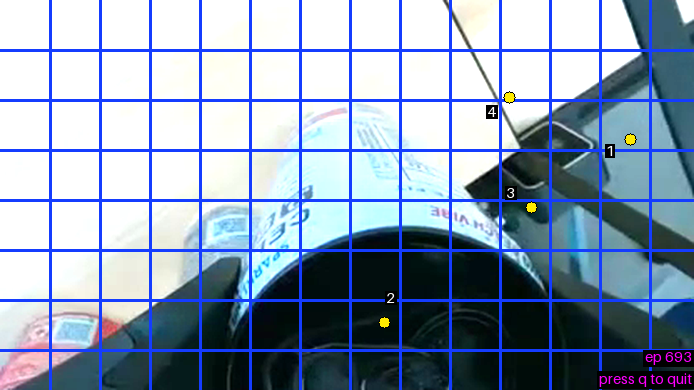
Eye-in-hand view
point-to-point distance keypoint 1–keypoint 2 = 31.3 cm
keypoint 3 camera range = 28.5 cm
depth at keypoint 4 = 31.2 cm
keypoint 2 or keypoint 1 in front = Keypoint 2
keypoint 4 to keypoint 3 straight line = 6.8 cm
